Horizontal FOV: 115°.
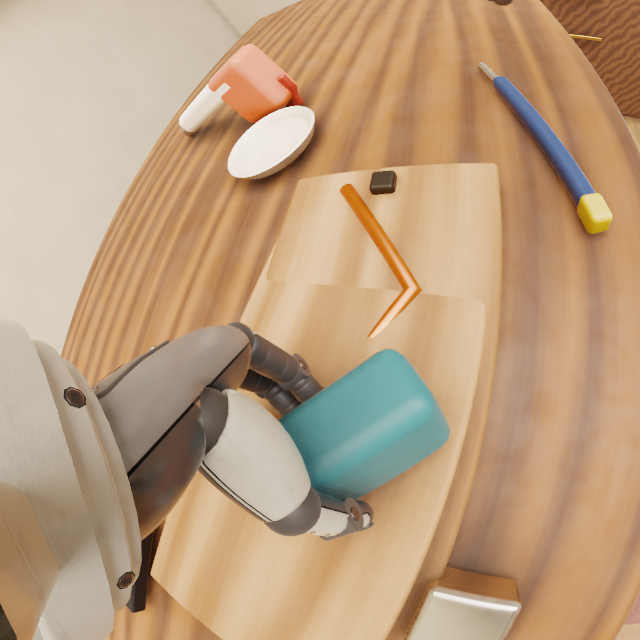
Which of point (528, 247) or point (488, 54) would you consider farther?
point (488, 54)

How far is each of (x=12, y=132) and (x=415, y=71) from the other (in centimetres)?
146.1

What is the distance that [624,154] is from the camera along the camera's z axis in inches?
5.59

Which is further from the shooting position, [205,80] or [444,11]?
[205,80]

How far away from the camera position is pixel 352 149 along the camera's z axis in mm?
265

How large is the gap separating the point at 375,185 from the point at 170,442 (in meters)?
0.198

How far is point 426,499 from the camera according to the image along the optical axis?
0.402 ft

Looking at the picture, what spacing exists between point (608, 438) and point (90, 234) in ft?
5.214

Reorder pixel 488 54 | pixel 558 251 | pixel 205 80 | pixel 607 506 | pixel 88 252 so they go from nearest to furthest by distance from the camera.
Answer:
pixel 607 506 < pixel 558 251 < pixel 488 54 < pixel 205 80 < pixel 88 252

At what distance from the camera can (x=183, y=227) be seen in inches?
13.95

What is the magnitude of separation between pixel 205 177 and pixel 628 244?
44.8 cm

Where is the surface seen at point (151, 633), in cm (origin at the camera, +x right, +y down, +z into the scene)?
(-18.1, 33.6, 18.7)

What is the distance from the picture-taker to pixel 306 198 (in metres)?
0.238

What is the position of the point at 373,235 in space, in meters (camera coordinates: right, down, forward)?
(0.034, -0.053, 0.194)

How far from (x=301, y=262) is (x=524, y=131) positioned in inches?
8.39

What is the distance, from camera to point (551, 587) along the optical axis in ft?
0.314

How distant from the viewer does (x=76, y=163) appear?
0.977 meters

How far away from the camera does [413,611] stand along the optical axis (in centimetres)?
11.1

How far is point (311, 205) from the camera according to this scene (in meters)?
0.232

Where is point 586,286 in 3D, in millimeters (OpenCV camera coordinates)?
(158, -20, 142)

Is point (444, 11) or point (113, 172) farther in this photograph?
point (113, 172)

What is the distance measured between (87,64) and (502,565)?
1903mm

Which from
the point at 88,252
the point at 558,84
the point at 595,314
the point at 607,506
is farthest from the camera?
the point at 88,252
